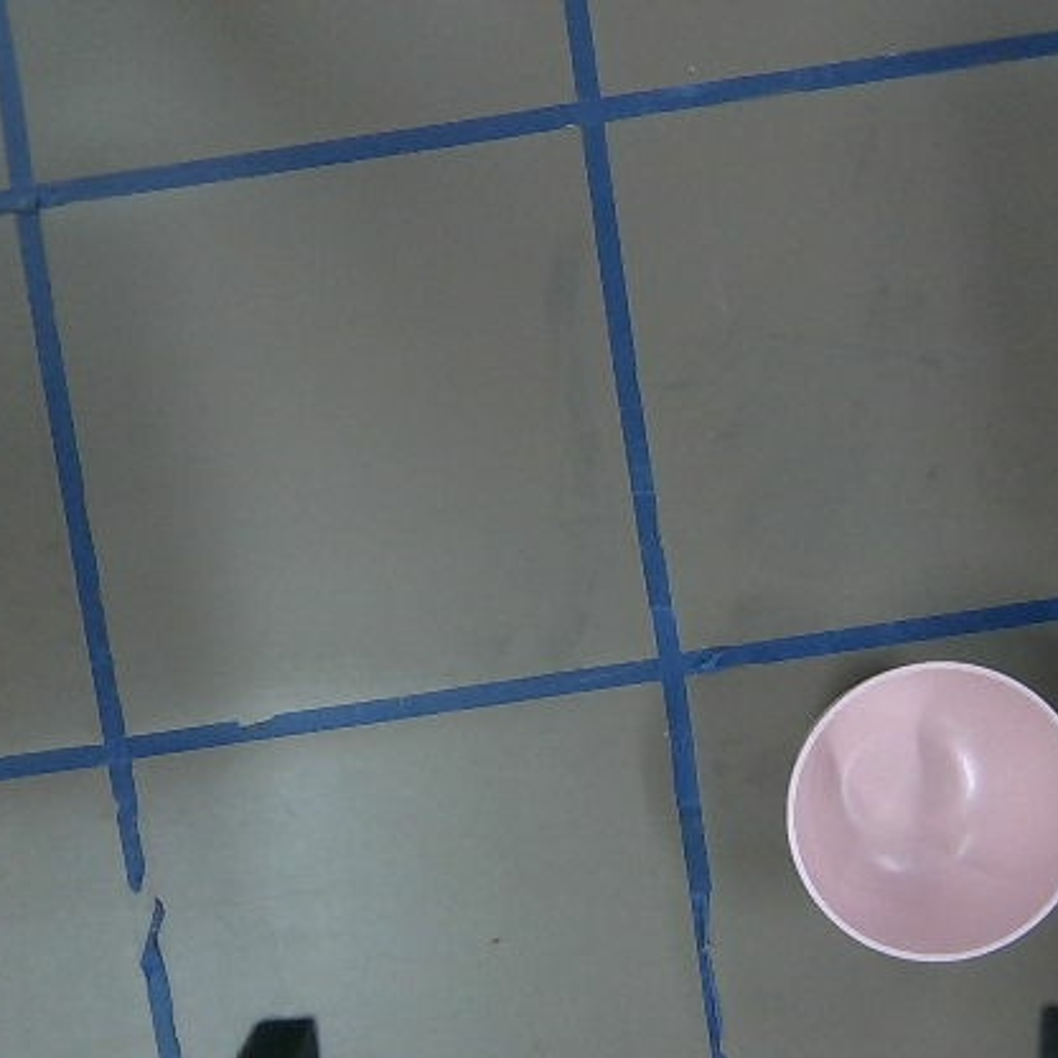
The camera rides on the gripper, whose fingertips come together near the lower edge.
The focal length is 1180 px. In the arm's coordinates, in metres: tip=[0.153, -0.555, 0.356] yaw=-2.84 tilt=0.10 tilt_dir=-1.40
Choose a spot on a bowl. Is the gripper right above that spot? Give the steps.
Bowl: at (939, 787)
Going straight down, the gripper lands at: (611, 742)
Gap right in the image ~ 0.142 m
Gap up in the image ~ -0.023 m
Image right, in the arm's axes = (cos(yaw), sin(yaw)) = (cos(-2.84), sin(-2.84)) = (-0.955, -0.297)
Image up, in the arm's axes = (-sin(yaw), cos(yaw)) = (0.297, -0.955)
Move = gap right * image right + gap up * image up = 0.142 * (-0.955, -0.297) + (-0.023) * (0.297, -0.955) = (-0.142, -0.020) m
Goal = tip + move = (0.153, -0.555) + (-0.142, -0.020) = (0.011, -0.575) m
Length of the move = sqrt((-0.142)**2 + (-0.020)**2) = 0.143 m
Lined up (within 0.02 m)? 0.143 >= 0.02, so no
